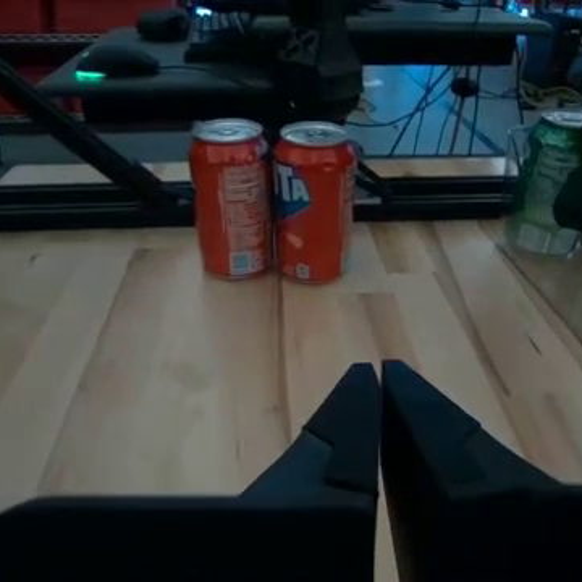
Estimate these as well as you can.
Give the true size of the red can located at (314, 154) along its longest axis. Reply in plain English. It's 13.0 cm long.
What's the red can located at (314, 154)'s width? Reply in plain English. Best guess: 6.2 cm.
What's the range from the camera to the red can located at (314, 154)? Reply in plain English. Depth: 38.9 cm.
